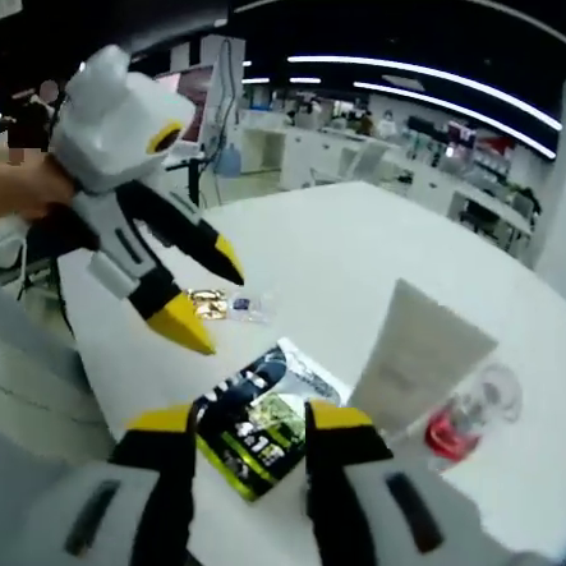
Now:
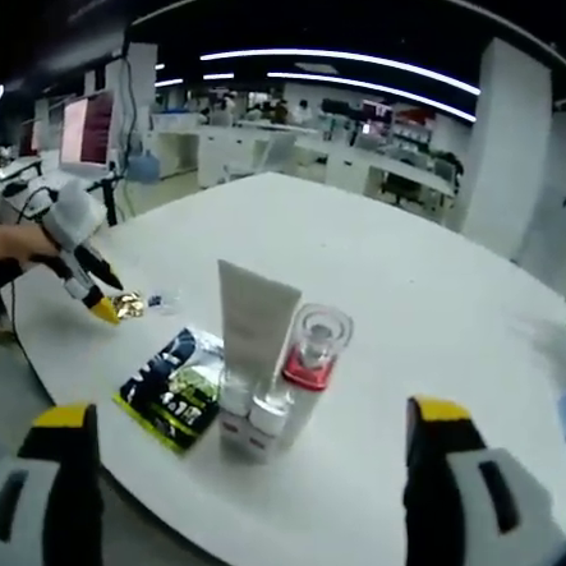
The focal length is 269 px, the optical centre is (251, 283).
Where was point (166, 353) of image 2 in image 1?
[251, 372]
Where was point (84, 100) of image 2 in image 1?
[177, 74]
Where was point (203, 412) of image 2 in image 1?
[286, 453]
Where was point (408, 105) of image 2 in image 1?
[490, 132]
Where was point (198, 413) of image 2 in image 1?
[280, 453]
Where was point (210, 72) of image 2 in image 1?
[296, 75]
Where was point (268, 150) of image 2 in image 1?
[358, 158]
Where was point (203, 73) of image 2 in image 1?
[290, 75]
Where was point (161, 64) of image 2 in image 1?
[248, 61]
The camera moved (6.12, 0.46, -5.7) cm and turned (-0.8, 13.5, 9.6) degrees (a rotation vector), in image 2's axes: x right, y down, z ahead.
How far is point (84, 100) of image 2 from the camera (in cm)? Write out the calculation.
In image 1: (177, 74)
Lens distortion: too large to triangulate
Depth by eye ~ 53.7 cm
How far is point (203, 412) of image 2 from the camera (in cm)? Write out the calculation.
In image 1: (286, 453)
Lens distortion: too large to triangulate
Depth by eye ~ 27.0 cm
